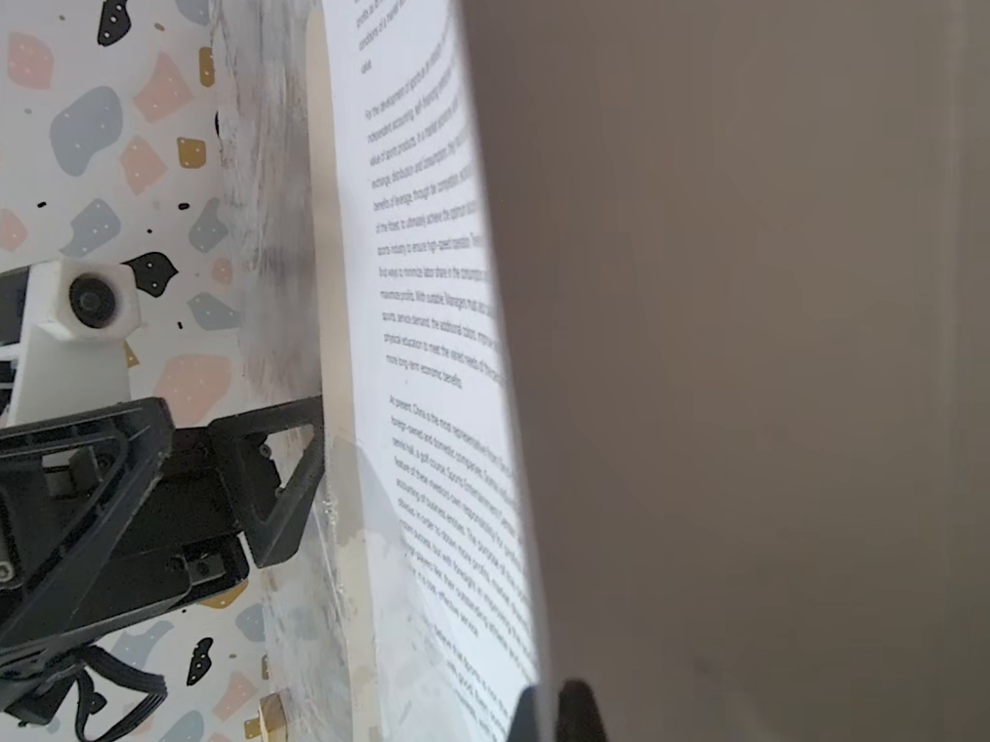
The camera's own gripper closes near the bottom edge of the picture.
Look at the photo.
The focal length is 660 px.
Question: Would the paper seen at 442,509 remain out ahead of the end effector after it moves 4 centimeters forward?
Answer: yes

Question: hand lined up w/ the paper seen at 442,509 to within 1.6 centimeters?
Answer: no

